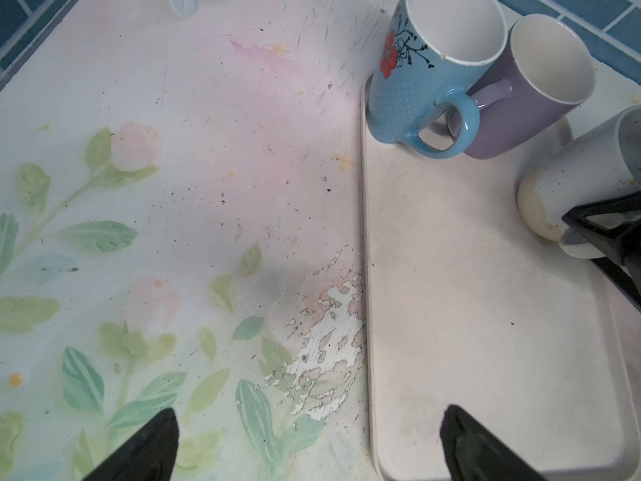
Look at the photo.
> depth from camera for point (327, 31)
roughly 32.1 cm
> does the speckled cream cup @ (607, 166) sit closer to the lens than point (613, 303) does
Answer yes or no.
yes
> What's the z-distance of point (339, 385) from the camera?
roughly 22.0 cm
> Am I right that point (465, 190) is closer to the camera than point (466, 443), or not? Answer yes or no.
no
> i need the depth for point (304, 105)
roughly 28.7 cm
> Depth to point (165, 16), please.
roughly 27.8 cm
